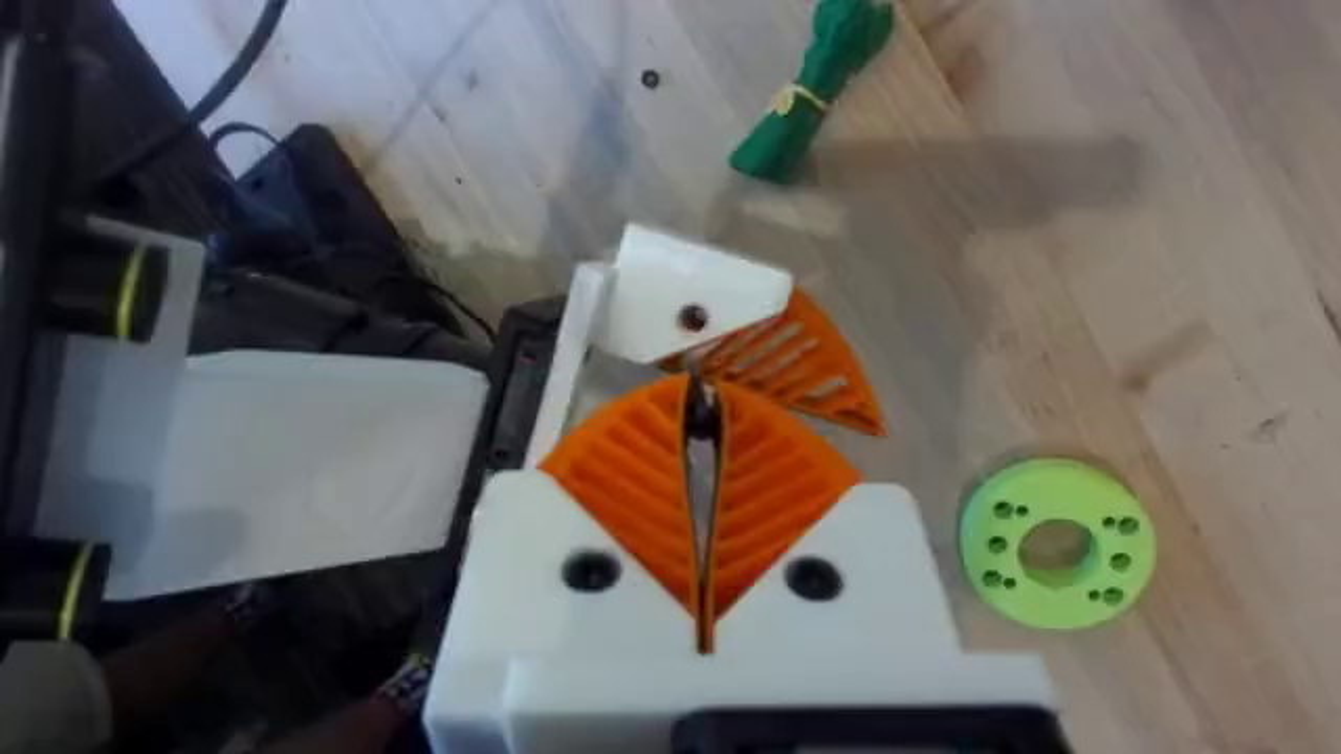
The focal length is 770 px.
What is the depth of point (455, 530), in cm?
23.1
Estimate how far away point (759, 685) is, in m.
0.094
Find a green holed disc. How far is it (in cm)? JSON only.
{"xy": [1050, 491], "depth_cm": 37.5}
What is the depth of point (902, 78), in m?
0.364
